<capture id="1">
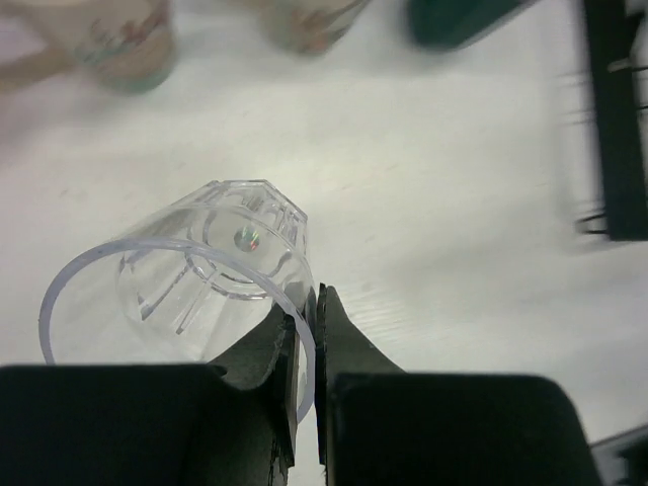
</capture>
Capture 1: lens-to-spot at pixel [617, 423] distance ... 42.4 cm
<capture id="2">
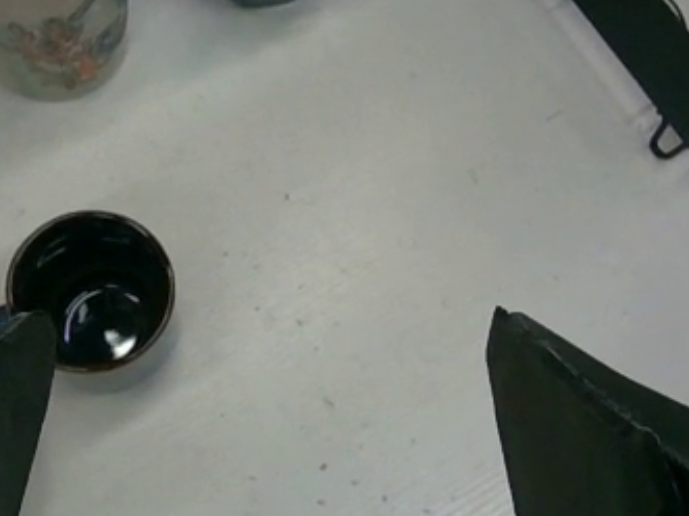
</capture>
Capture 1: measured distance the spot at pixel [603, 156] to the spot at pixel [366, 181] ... 24.3 cm
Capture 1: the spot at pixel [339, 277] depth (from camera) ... 34.3 cm
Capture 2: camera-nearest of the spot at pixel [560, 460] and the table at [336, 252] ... the spot at pixel [560, 460]
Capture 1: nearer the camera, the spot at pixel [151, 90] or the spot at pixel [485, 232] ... the spot at pixel [151, 90]
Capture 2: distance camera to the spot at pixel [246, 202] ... 40.7 cm
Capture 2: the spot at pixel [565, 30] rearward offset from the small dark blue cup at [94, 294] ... 9.8 cm
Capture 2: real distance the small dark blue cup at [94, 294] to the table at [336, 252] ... 11.8 cm
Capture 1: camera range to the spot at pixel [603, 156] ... 38.4 cm
